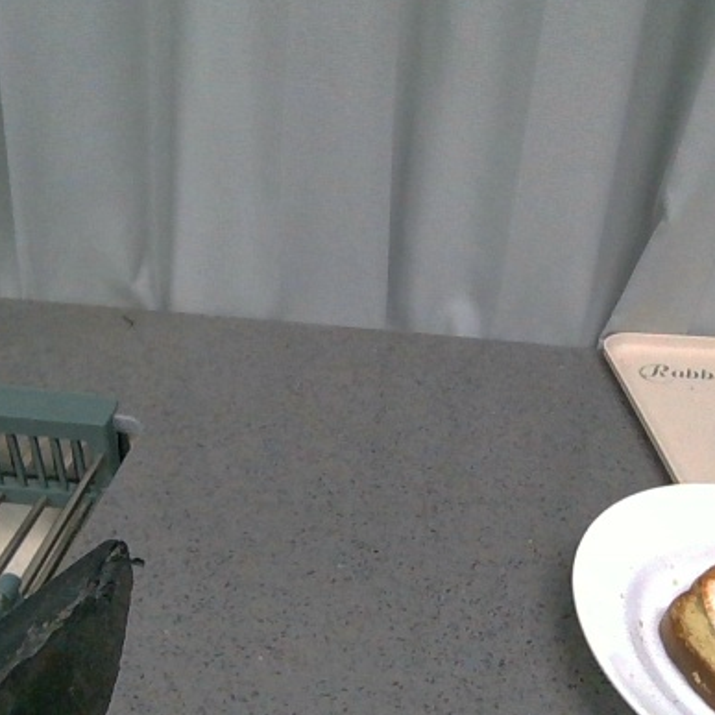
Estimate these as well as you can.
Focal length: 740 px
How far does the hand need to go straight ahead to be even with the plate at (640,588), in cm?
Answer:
Approximately 23.6 centimeters.
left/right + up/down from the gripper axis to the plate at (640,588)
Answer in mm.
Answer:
Right 147 millimeters; down 217 millimeters.
